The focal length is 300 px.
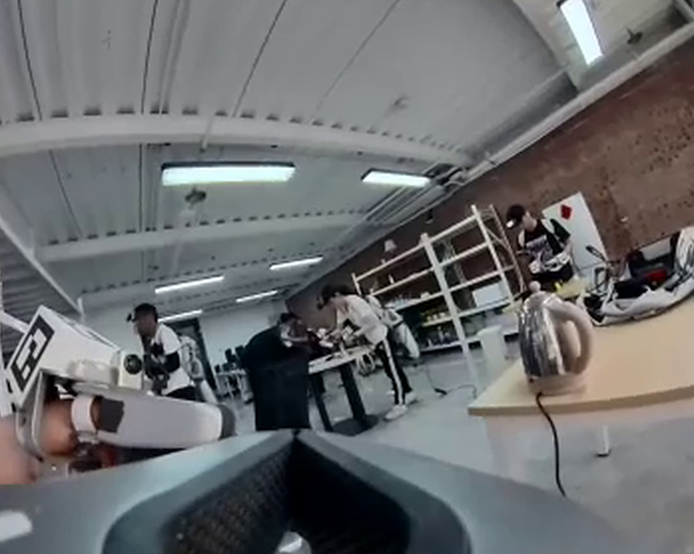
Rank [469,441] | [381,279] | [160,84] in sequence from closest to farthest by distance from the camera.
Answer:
[160,84], [469,441], [381,279]

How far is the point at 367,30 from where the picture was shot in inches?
71.56

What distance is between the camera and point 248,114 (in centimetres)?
218.9

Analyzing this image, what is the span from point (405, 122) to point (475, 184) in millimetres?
1912

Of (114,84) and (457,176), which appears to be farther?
(457,176)

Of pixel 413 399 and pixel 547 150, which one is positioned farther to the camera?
pixel 547 150

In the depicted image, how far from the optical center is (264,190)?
346.0 cm

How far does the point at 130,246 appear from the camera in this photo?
307.7 cm

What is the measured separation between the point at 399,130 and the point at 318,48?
1649 mm

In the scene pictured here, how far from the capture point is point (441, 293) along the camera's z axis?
15.870 ft

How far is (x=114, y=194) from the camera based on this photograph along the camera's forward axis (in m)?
2.308

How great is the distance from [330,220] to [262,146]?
2.301m

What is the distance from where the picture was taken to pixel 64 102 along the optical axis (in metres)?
1.253

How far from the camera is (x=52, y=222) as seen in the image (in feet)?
7.132

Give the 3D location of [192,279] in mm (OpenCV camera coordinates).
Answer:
(-2453, 36, 4395)

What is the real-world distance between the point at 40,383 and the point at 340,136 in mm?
3073

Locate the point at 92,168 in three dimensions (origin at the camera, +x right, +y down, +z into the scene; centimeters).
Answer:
(-206.1, -94.0, 188.7)

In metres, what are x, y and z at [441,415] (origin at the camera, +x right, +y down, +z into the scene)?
(0.875, 1.225, 2.551)

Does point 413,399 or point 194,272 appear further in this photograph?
point 194,272

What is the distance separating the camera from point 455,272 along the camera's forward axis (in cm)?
482.0

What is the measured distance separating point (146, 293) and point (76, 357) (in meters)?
5.181

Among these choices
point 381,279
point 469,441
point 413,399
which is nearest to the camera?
point 469,441

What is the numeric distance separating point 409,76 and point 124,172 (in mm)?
2658
